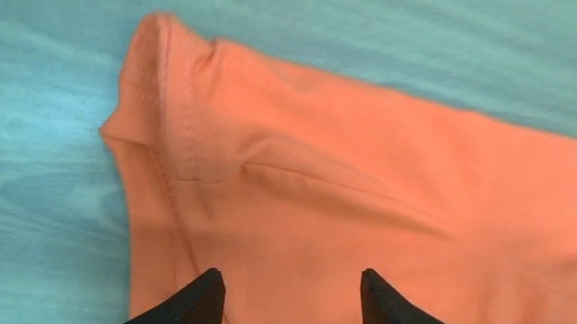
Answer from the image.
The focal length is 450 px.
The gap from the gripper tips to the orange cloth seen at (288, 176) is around 6.3 cm.
